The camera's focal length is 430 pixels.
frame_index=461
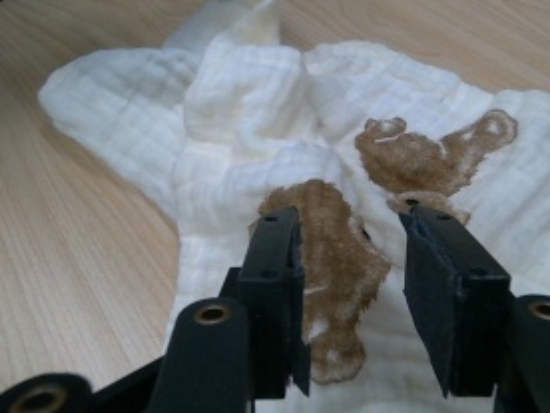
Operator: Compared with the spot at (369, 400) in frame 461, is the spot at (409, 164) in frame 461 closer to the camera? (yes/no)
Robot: no
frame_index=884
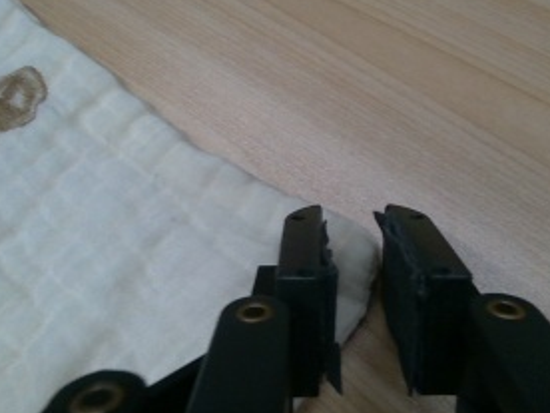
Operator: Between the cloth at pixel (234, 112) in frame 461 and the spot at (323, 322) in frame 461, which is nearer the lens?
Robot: The spot at (323, 322) in frame 461 is closer.
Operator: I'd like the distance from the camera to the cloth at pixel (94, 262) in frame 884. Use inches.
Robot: About 4.9 inches.
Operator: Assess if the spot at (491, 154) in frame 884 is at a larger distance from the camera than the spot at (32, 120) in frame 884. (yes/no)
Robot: no
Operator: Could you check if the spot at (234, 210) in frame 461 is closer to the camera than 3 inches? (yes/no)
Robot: no
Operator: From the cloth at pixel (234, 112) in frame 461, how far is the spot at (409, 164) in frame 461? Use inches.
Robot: Approximately 3.0 inches.
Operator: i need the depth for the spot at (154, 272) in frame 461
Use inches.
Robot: 6.9 inches, roughly.
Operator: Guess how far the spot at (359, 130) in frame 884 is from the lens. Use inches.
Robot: Close to 5.2 inches.
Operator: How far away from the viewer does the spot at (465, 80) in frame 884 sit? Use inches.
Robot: Roughly 5.3 inches.
